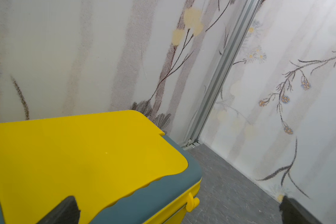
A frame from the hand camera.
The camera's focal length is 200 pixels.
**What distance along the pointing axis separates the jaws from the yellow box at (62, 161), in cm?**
6.3

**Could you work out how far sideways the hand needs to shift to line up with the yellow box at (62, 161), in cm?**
9.9 to the left

